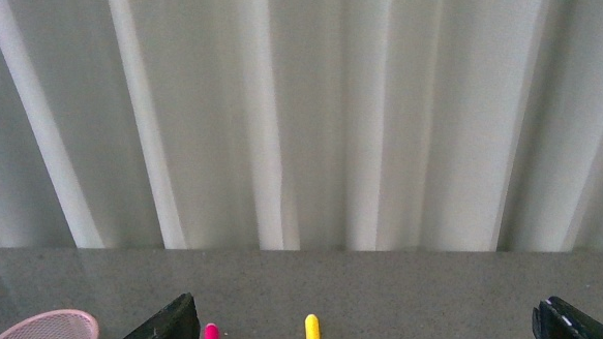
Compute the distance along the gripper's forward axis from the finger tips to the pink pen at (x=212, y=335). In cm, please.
27.3
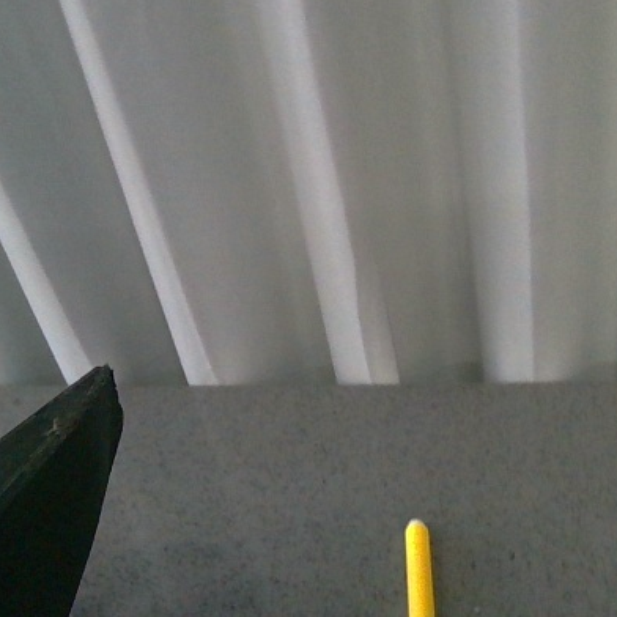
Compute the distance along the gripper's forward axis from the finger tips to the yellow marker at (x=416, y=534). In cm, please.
19.3
